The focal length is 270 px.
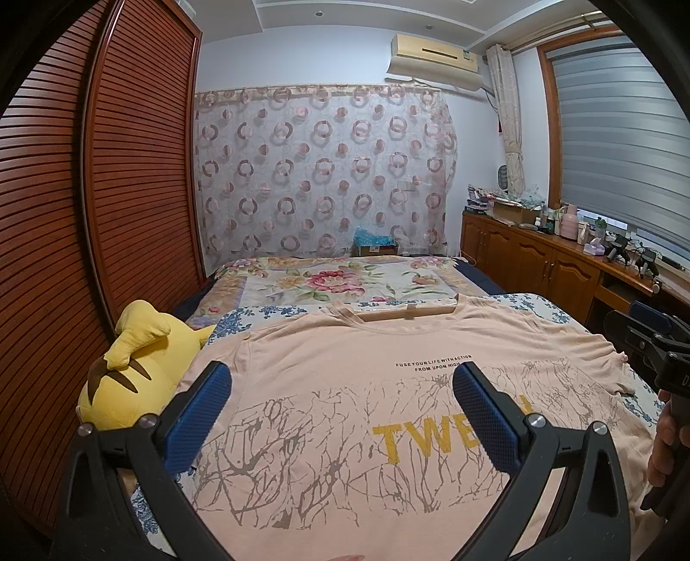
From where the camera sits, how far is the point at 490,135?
197.4cm

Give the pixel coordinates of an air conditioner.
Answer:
[436,61]

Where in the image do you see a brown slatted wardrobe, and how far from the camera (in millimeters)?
(130, 173), 603 millimeters

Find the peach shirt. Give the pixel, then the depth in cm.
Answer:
(354, 414), 24.9 cm

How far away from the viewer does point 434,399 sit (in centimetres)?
26.1

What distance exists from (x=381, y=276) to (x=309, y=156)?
4.052ft

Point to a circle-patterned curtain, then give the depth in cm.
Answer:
(319, 173), 200.0 cm

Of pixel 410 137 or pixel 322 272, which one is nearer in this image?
pixel 322 272

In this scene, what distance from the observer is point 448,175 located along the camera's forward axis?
208.5cm

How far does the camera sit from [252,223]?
207.6 centimetres

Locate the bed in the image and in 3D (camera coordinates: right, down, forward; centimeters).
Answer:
(345,281), at (1.5, -3.1, 130.4)

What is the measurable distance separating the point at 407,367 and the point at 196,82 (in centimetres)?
260.1

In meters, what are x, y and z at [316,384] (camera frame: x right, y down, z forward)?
(-0.030, 0.112, 0.292)

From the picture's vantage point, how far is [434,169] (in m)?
2.027

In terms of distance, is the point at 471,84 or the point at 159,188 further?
the point at 471,84

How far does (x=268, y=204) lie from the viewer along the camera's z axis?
80.18 inches

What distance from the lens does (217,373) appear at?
0.309 ft

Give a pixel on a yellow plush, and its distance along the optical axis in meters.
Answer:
(130,371), 0.386 meters

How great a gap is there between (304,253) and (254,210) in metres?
0.562

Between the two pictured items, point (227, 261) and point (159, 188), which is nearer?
point (159, 188)

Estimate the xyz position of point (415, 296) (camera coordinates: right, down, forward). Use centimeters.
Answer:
(31.9, 3.9, 114.0)

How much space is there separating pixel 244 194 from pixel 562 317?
2.171m

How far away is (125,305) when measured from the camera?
0.620 metres
